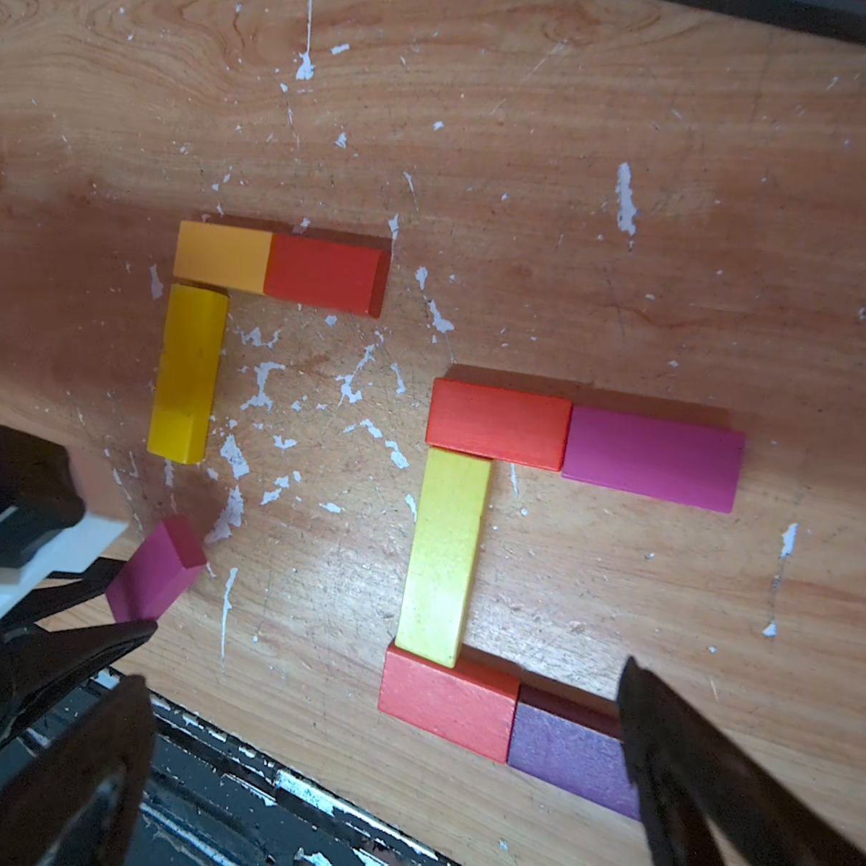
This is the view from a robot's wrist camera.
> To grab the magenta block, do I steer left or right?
left
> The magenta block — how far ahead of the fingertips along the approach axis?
0.138 m
